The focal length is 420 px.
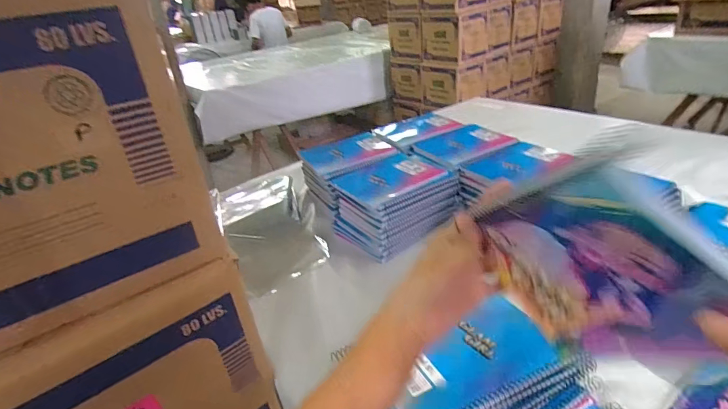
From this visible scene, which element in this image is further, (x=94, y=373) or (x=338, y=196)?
(x=338, y=196)

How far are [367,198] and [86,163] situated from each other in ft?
1.658

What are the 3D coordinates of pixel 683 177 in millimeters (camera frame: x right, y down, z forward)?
(713, -59, 930)

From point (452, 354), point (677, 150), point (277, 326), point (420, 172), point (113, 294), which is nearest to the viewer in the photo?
point (113, 294)

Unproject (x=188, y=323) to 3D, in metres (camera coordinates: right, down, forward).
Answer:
(-0.198, 0.135, 0.471)

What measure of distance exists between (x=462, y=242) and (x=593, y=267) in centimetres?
10.2

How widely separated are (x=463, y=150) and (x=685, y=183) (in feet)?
1.621

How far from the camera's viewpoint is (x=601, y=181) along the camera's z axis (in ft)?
0.632

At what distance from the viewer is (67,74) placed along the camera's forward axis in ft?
1.080

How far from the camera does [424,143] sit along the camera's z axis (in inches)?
40.03

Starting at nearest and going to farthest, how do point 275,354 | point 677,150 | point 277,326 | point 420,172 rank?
point 275,354, point 277,326, point 420,172, point 677,150

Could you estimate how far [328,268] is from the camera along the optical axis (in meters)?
0.807

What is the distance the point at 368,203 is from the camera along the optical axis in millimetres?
795

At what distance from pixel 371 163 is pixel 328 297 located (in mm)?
336

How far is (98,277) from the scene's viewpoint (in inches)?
16.13

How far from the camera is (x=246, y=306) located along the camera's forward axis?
519mm

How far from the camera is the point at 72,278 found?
0.395 meters

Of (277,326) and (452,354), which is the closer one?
(452,354)

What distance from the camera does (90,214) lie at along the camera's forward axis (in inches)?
15.00

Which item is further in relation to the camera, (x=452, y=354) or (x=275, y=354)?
(x=275, y=354)

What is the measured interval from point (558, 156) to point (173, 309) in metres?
0.777

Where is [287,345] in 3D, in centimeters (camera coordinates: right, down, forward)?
(-11.9, 22.0, 65.0)

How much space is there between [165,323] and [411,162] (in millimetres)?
611
